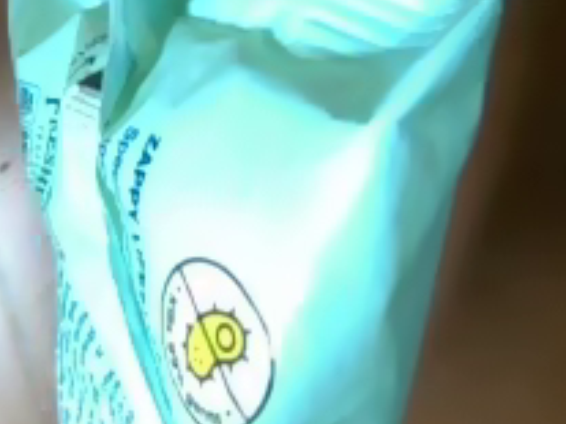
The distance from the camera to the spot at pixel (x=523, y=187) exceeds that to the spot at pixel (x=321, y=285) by 21.0 centimeters.
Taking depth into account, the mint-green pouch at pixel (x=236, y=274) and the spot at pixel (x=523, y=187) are 22.2 centimeters apart.
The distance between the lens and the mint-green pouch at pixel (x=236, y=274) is 7.2 centimeters.
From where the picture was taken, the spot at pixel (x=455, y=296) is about 28.5 centimeters away.
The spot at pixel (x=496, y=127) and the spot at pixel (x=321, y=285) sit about 22.0 centimeters from each other.
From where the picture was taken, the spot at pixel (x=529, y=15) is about 27.2 centimeters away.
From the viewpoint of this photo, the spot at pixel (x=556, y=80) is 27.5 centimeters away.
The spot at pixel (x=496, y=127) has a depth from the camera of 27.7 centimeters.
